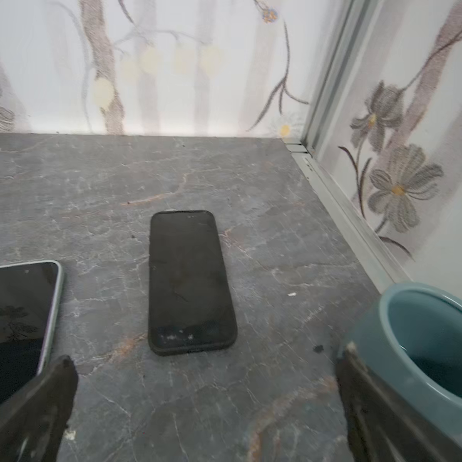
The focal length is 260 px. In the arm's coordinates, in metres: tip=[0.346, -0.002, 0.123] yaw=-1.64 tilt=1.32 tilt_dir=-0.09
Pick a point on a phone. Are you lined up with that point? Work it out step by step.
Phone: pixel (190, 303)
Spot straight below the gripper: (192, 446)
Error right in the image ~ -0.003 m
Error up in the image ~ 0.091 m
Image right, in the arm's axes = (cos(yaw), sin(yaw)) = (cos(-1.64), sin(-1.64)) = (-0.069, -0.998)
Image up, in the arm's axes = (-sin(yaw), cos(yaw)) = (0.998, -0.069)
Move = error right * image right + error up * image up = -0.003 * (-0.069, -0.998) + 0.091 * (0.998, -0.069) = (0.091, -0.003) m
New position = tip + move = (0.346, -0.002) + (0.091, -0.003) = (0.437, -0.005) m
Length of the move = sqrt(0.091**2 + (-0.003)**2) = 0.091 m
Lined up (within 0.02 m)? 0.091 >= 0.02, so no
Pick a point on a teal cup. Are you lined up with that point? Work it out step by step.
Teal cup: pixel (424, 340)
Spot straight below the gripper: (192, 446)
Error right in the image ~ 0.165 m
Error up in the image ~ 0.049 m
Image right, in the arm's axes = (cos(yaw), sin(yaw)) = (cos(-1.64), sin(-1.64)) = (-0.069, -0.998)
Image up, in the arm's axes = (-sin(yaw), cos(yaw)) = (0.998, -0.069)
Move = error right * image right + error up * image up = 0.165 * (-0.069, -0.998) + 0.049 * (0.998, -0.069) = (0.038, -0.168) m
New position = tip + move = (0.346, -0.002) + (0.038, -0.168) = (0.384, -0.170) m
Length of the move = sqrt(0.038**2 + (-0.168)**2) = 0.172 m
Lined up (within 0.02 m)? 0.172 >= 0.02, so no
